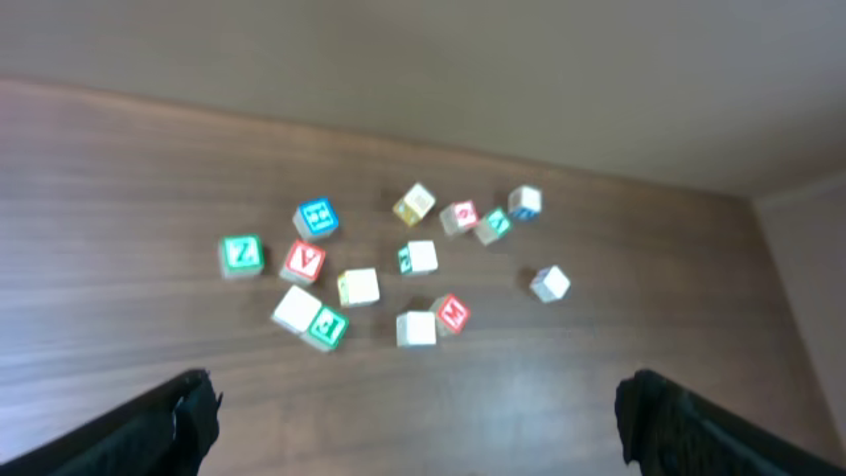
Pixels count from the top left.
<question>Always grabbing the leftmost remaining item in view, which of the green-faced cube at column 242, row 255 or the small red-faced pale wooden cube at column 451, row 310 gets picked second?</question>
<answer>the small red-faced pale wooden cube</answer>
<question>To swap the green-faced cube at column 242, row 255 and the small red-faced pale wooden cube at column 451, row 310, which way should someone at the camera slide the small red-faced pale wooden cube at column 451, row 310, left or right?</question>
<answer>left</answer>
